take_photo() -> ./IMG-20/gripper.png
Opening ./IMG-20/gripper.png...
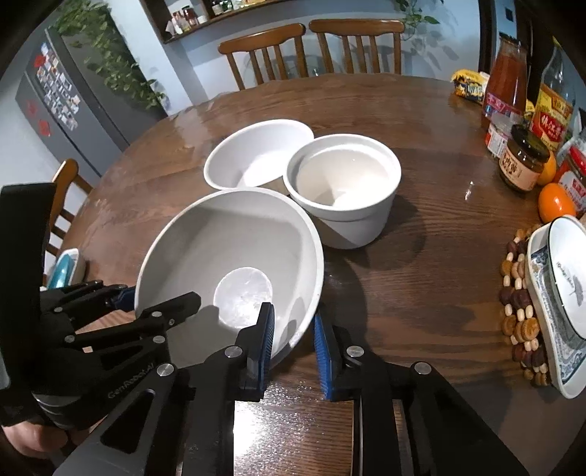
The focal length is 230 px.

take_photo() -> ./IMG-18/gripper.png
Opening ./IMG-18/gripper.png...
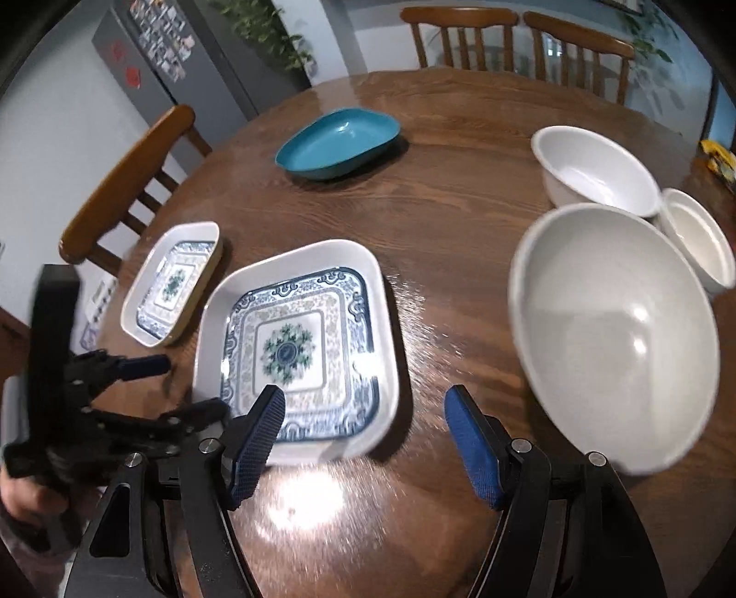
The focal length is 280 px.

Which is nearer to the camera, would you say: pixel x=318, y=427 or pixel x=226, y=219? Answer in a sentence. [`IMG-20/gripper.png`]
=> Of pixel x=318, y=427 and pixel x=226, y=219, nearest the camera position is pixel x=318, y=427.
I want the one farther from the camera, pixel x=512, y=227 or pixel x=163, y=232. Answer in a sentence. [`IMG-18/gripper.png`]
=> Of pixel x=512, y=227 and pixel x=163, y=232, the one farther from the camera is pixel x=163, y=232.
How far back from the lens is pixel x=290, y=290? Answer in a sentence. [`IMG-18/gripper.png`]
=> From the look of it, pixel x=290, y=290 is 20.8 centimetres from the camera.
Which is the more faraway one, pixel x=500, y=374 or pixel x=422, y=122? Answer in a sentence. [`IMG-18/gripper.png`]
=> Between pixel x=500, y=374 and pixel x=422, y=122, the object deeper in the scene is pixel x=422, y=122.
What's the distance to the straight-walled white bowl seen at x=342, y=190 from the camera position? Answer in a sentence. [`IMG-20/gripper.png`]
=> The distance from the camera to the straight-walled white bowl seen at x=342, y=190 is 18.7 centimetres.
